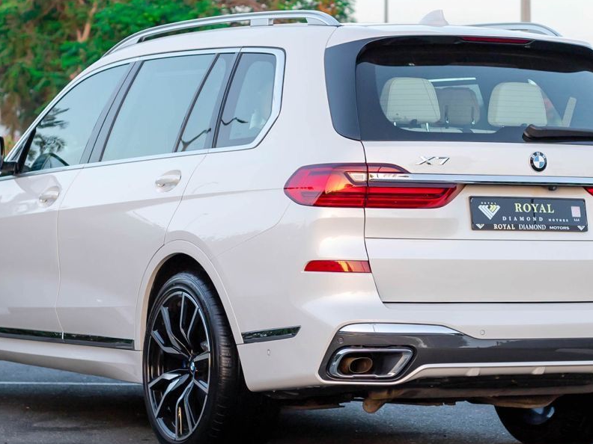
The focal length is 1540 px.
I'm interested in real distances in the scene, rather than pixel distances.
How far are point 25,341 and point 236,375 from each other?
1937mm

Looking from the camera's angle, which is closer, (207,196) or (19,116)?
(207,196)

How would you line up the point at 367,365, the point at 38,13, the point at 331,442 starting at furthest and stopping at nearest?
the point at 38,13, the point at 331,442, the point at 367,365

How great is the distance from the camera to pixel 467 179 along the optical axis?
5.76 m

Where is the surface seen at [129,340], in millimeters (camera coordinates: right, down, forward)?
(-739, 527, 6844)

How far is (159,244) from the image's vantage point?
6.53 m

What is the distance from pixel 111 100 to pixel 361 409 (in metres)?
2.16

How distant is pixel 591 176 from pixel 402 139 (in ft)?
2.59

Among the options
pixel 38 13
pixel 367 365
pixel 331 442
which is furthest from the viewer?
pixel 38 13

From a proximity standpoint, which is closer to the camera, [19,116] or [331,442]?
[331,442]

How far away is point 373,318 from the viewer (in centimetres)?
566

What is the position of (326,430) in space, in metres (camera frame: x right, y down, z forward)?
(0.15, 1.02, 7.51)

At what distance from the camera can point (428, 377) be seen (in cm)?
572

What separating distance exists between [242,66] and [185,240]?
808mm

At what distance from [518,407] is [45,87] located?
3642cm

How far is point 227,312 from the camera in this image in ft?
20.0

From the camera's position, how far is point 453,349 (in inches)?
224

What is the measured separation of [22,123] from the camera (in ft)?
158

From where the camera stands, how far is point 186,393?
6423mm

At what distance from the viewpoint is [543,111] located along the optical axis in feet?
20.2

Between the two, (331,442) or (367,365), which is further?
(331,442)

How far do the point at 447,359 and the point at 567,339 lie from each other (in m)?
0.51

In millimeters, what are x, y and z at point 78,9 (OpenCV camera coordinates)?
(-5920, -5778, 41728)
